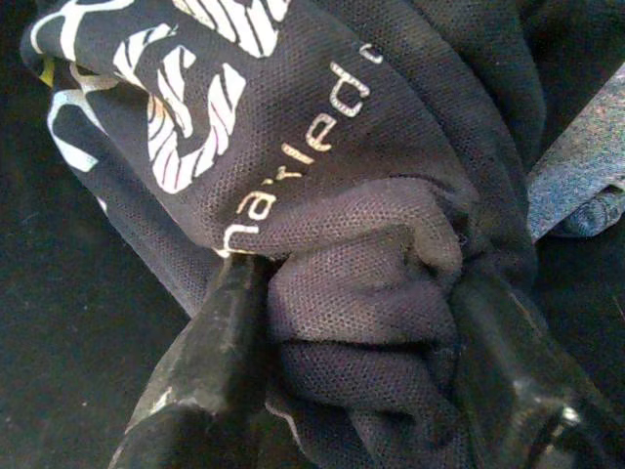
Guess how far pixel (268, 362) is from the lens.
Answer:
71 mm
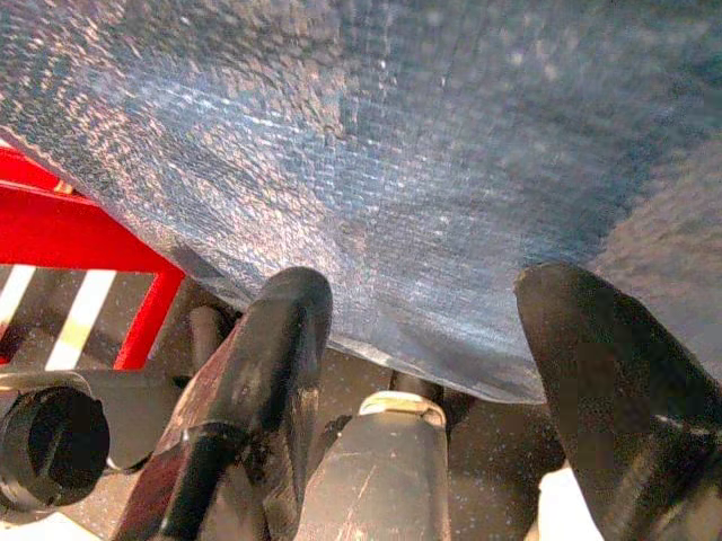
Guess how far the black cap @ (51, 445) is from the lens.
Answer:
331 mm
